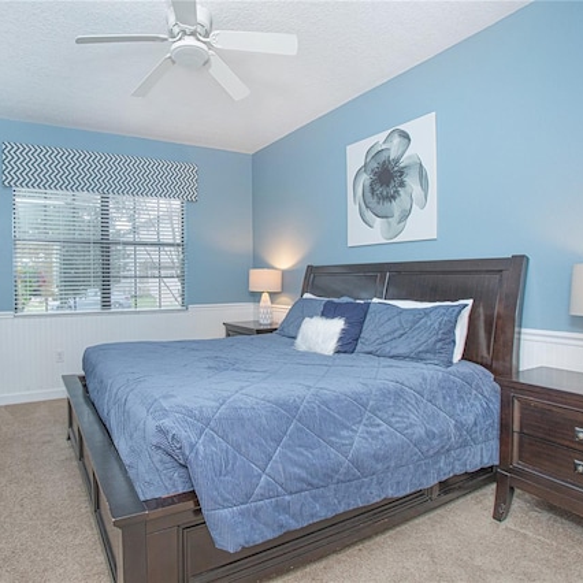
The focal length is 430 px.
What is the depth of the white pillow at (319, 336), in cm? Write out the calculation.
Edges: (296, 335), (341, 335)
Physical size ≈ 30.1 cm
Apparent size = 341 - 296 = 45 px
Depth = focal length * physical size / apparent size = 430 * 30.1 / 45 = 287.6 cm
